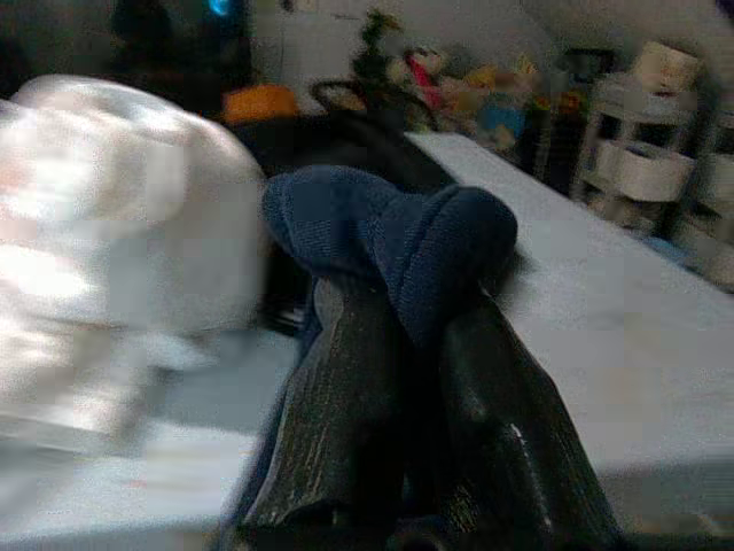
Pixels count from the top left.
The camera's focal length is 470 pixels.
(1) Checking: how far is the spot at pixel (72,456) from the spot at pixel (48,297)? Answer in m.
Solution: 0.076 meters
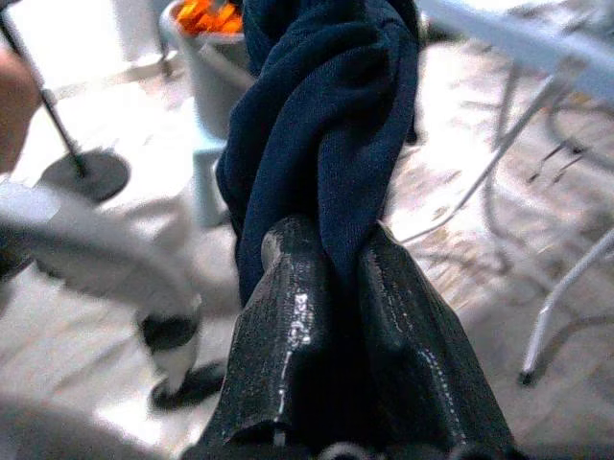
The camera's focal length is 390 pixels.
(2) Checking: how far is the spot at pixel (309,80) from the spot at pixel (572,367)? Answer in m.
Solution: 1.152 meters
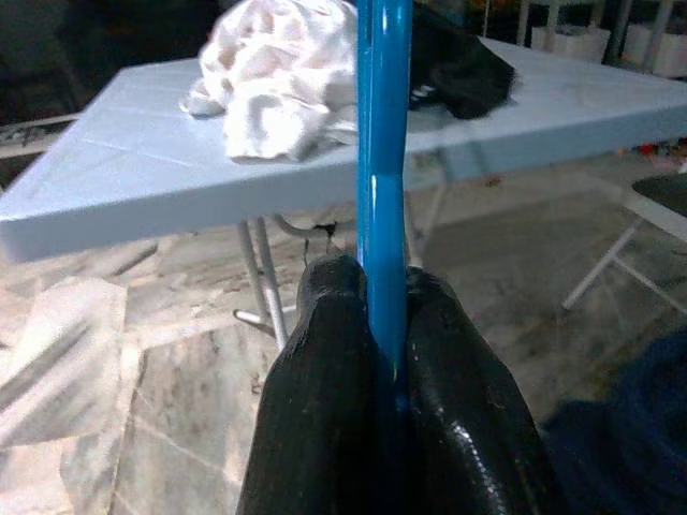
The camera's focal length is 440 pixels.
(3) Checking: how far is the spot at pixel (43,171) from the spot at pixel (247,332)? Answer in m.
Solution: 0.907 meters
